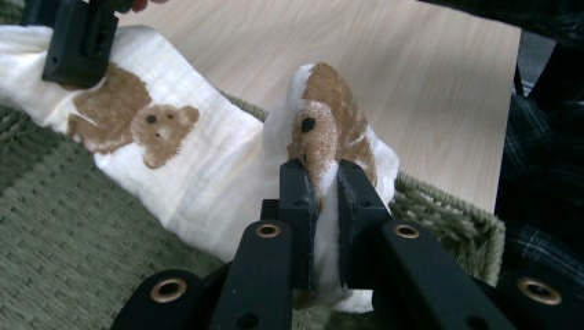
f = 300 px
Operator: Point <273, 35> vs point <423, 311>, which is nearer the lens?
Robot: Point <423, 311>.
Operator: Please verify whether the lens is less than 30 centimetres from point <442, 33>.
Robot: No.
Operator: Tell me the distance from the camera to point <554, 175>. A rough figure will do.
Robot: Roughly 37 centimetres.
Operator: Measure point <449, 24> to point <7, 227>, straight line. A rough figure will do.
Robot: Roughly 57 centimetres.
Operator: Give the depth of point <7, 227> relative to the camera. A rough figure will do.
Robot: Roughly 25 centimetres.
Operator: I'm trying to tell which is farther from the camera, point <449, 24> or point <17, 282>.
Robot: Point <449, 24>.
Operator: what is distance between point <423, 311> and point <554, 175>
A rough figure will do.
Robot: Roughly 44 centimetres.
